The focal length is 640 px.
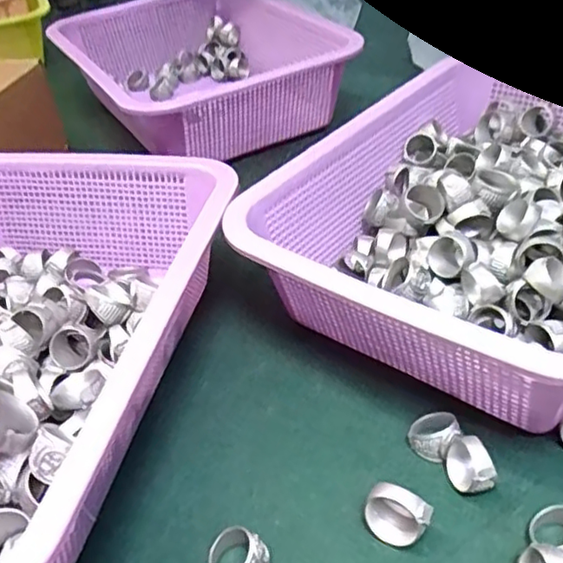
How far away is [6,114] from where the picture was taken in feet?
1.81

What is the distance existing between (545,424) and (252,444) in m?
0.14

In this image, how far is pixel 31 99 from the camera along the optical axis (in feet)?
1.91

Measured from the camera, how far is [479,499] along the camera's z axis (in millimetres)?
294

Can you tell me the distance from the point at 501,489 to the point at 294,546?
100mm

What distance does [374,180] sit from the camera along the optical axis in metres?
0.45

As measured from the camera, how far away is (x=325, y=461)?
319mm

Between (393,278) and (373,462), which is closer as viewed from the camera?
(373,462)

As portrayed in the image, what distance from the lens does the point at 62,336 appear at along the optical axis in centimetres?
36.0

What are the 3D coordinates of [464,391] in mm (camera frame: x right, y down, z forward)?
(94, 57, 327)

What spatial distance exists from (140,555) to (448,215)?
256mm

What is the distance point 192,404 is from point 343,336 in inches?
3.67

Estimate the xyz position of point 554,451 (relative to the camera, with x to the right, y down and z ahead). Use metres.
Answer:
(0.134, 0.084, 0.313)

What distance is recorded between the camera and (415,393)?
13.52 inches

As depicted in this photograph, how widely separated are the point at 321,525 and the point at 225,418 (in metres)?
0.08

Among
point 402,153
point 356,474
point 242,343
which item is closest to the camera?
point 356,474

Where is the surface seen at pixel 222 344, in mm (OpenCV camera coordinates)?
(-37, 39, 396)

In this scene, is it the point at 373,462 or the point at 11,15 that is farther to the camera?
the point at 11,15

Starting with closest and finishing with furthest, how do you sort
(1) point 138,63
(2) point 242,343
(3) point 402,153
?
(2) point 242,343
(3) point 402,153
(1) point 138,63

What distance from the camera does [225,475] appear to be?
0.32 meters

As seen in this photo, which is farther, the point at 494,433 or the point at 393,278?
the point at 393,278

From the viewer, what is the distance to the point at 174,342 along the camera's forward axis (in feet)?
1.23

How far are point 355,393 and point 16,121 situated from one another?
40.4cm
